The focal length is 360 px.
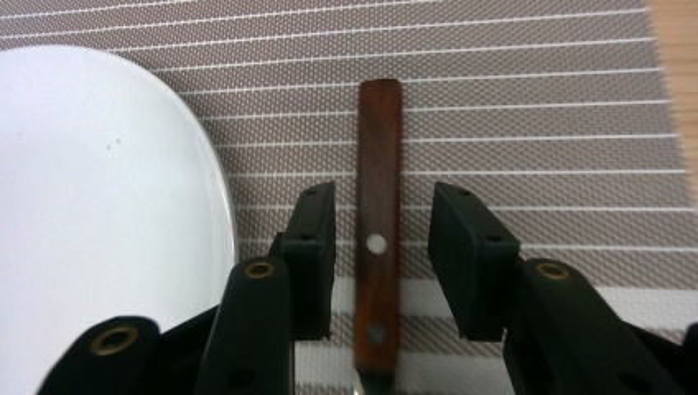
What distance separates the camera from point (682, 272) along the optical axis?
10.8 centimetres

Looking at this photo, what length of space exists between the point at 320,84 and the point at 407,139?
0.04 metres

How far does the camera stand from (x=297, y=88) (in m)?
0.15

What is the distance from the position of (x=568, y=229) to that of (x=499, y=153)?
3.4 cm

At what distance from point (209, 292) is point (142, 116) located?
75 millimetres

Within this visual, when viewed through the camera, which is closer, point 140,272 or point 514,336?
point 514,336

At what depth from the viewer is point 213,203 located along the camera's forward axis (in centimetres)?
12.2

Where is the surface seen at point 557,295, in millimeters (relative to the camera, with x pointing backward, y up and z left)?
(-62, -17, -36)

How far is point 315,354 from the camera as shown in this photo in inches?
4.64

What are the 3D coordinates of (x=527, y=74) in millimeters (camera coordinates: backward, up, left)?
(-134, 46, -67)

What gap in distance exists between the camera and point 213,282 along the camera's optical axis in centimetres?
11.8

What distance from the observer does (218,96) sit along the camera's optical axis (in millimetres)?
152

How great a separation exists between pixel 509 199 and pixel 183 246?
0.12m

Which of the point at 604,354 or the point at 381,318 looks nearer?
the point at 604,354

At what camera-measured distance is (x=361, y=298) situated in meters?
0.11

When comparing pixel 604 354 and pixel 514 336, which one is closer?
pixel 604 354

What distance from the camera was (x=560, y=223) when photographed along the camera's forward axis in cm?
11.7
